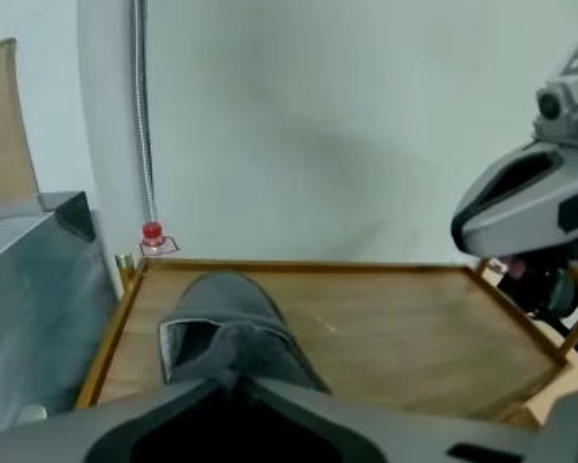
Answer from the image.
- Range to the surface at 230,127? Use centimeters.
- Roughly 41.5 cm.
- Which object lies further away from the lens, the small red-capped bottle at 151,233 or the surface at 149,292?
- Looks like the small red-capped bottle at 151,233.
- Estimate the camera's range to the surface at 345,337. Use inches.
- Maybe 11.3 in.
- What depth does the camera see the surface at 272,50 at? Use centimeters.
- Roughly 38.1 cm from the viewpoint.
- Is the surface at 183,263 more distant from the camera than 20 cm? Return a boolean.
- True
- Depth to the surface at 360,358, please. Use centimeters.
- Somewhere near 26.2 cm.
